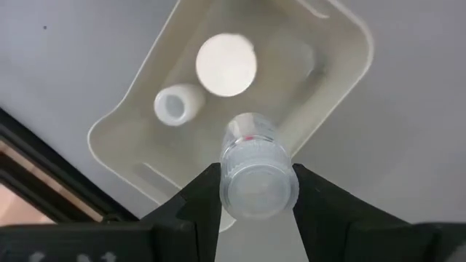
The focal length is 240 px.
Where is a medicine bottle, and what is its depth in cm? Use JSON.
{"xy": [256, 175], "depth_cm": 9.7}
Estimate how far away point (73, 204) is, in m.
0.308
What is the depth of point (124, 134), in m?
0.218
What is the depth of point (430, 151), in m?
0.243
